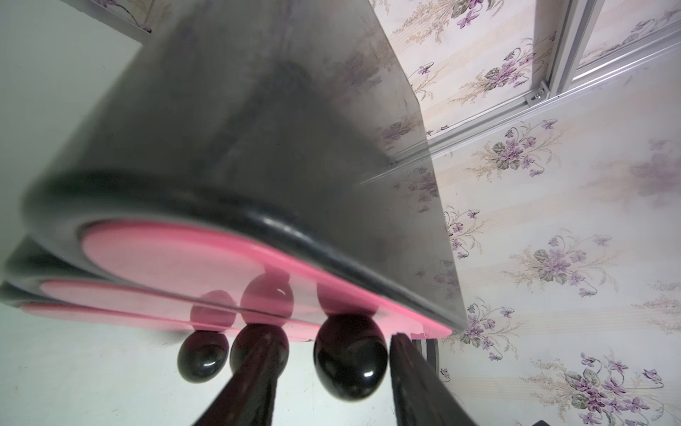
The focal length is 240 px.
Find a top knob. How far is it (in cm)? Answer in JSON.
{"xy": [350, 355], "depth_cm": 8.7}
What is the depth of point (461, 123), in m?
0.571
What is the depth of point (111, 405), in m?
0.144
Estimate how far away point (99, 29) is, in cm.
19.6
